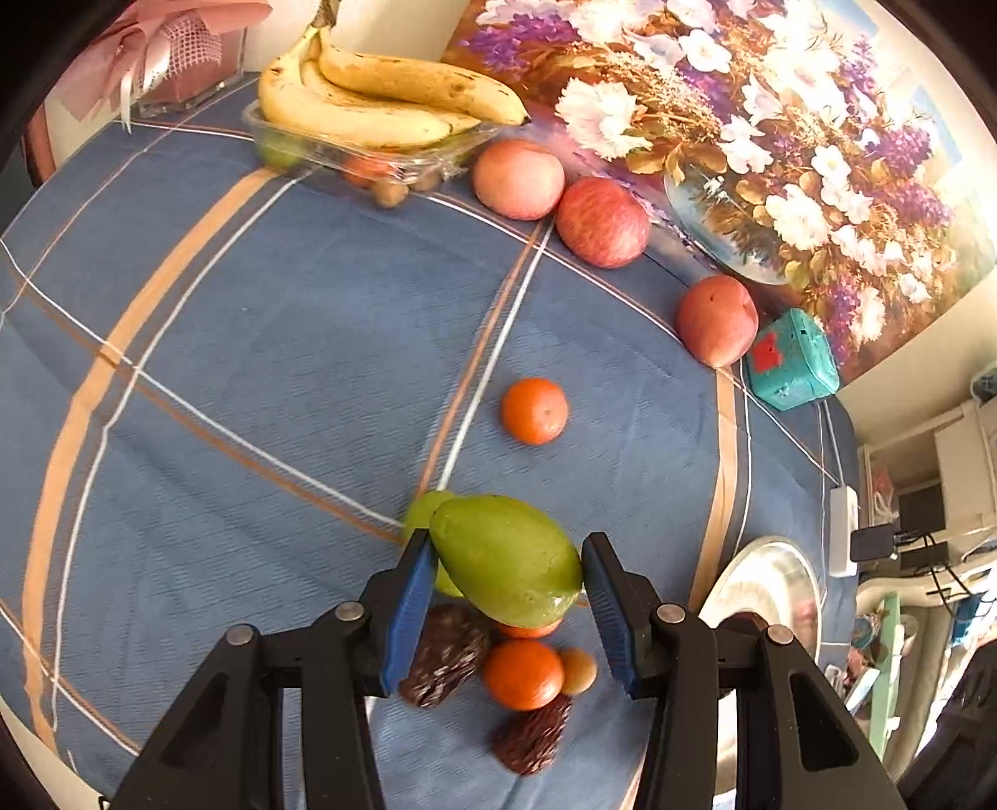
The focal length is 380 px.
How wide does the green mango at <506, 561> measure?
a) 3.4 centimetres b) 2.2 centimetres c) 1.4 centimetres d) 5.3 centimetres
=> a
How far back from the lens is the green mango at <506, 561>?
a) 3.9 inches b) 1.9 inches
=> a
